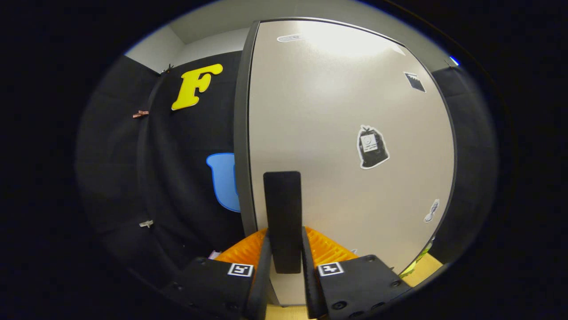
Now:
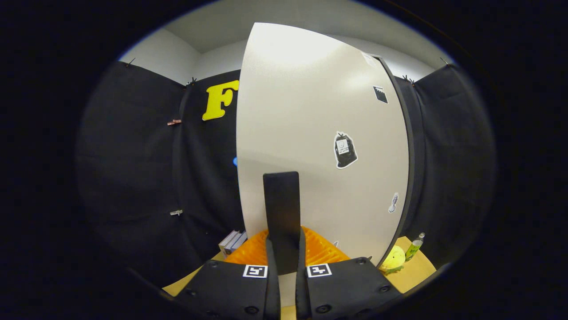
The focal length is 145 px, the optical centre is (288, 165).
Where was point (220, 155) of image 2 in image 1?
[191, 154]
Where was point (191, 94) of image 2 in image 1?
[164, 82]
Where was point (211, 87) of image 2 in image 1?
[188, 72]
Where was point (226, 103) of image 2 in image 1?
[202, 89]
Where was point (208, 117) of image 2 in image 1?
[179, 106]
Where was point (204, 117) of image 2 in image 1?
[174, 106]
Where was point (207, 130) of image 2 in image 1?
[177, 123]
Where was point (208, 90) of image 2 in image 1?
[184, 75]
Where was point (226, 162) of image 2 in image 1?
[197, 161]
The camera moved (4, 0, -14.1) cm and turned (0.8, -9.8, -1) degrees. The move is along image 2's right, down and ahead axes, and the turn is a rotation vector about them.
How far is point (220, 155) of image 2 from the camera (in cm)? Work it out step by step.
Same point in image 1: (191, 154)
Lens distortion: too large to triangulate
Depth ≈ 79.4 cm
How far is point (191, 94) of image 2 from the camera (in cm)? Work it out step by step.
Same point in image 1: (164, 82)
Lens distortion: too large to triangulate
Depth ≈ 78.6 cm
